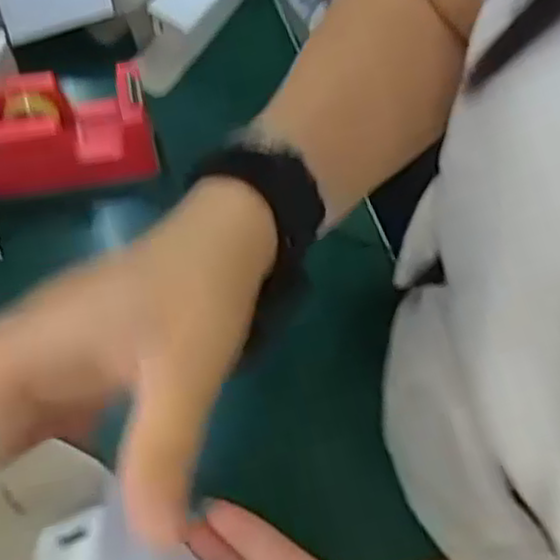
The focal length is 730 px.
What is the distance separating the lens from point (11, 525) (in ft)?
0.78

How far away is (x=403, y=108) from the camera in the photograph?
0.32 metres

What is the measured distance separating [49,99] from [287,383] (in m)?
0.25

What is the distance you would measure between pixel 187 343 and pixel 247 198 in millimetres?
61

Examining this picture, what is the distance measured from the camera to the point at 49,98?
0.49m

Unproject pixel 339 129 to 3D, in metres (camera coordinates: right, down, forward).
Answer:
(0.025, -0.064, 0.307)

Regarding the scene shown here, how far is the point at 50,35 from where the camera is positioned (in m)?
0.55

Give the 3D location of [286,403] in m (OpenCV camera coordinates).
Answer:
(0.004, 0.079, 0.483)

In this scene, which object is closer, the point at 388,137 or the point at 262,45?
the point at 388,137

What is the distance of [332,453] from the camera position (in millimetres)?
481

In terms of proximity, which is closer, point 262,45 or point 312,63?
point 312,63

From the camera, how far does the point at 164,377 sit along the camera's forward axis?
220 millimetres

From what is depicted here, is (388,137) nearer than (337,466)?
Yes

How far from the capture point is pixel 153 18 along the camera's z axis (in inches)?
22.64

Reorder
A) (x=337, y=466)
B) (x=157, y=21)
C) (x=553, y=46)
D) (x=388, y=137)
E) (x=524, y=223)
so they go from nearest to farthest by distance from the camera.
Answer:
1. (x=553, y=46)
2. (x=524, y=223)
3. (x=388, y=137)
4. (x=337, y=466)
5. (x=157, y=21)

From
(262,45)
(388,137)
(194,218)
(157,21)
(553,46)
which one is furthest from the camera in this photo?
(262,45)

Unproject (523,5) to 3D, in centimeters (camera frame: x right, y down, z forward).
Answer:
(7.2, -8.1, 21.3)

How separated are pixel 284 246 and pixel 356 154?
7.3cm

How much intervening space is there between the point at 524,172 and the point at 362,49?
0.436 ft

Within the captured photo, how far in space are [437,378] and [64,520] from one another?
0.636 ft

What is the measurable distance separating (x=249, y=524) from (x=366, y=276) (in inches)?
10.26

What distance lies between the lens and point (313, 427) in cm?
48.3

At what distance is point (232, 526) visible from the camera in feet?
0.89
